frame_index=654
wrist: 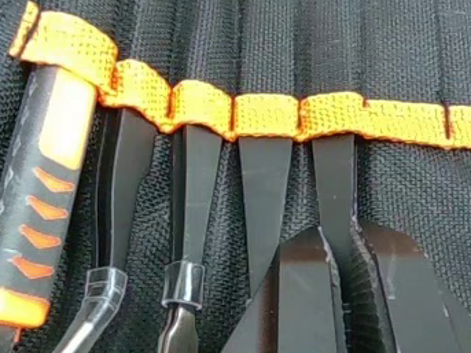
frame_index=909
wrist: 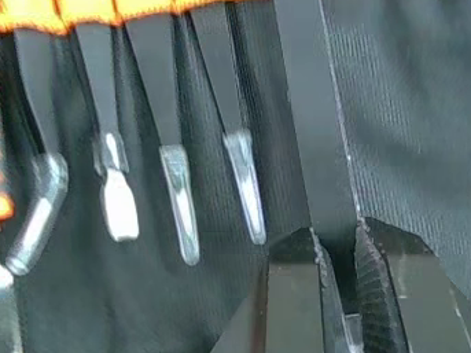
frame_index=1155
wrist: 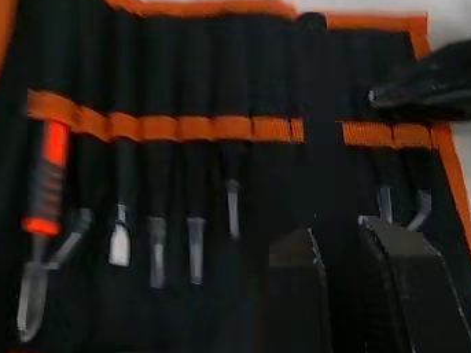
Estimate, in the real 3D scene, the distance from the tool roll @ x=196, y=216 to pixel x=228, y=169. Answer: 24 mm.
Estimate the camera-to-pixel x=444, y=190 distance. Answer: 229 mm.
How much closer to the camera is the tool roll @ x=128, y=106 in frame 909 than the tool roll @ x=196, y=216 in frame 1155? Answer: 80 mm.
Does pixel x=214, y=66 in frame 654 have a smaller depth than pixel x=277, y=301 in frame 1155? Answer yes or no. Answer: No.
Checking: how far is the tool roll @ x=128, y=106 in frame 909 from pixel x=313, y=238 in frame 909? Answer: 65 mm.
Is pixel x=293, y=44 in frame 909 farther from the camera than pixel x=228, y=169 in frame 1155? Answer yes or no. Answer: No.
